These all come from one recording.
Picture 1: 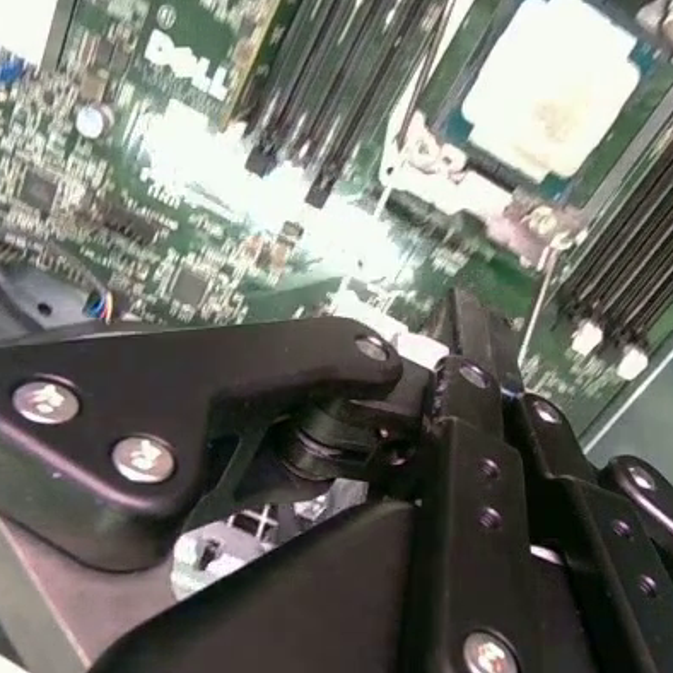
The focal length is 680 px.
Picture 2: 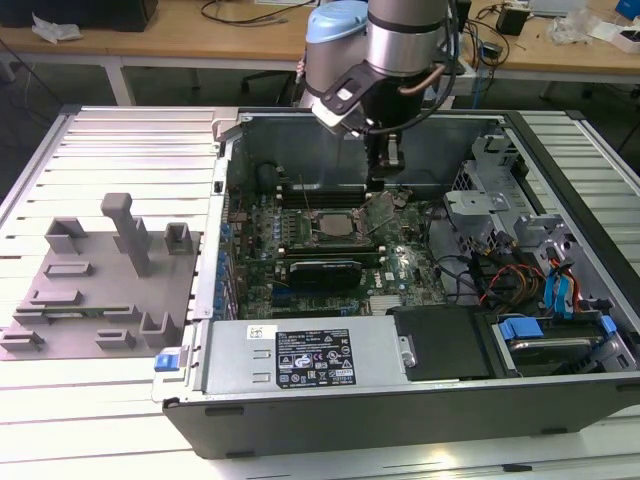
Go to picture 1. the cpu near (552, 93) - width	4.3 centimetres
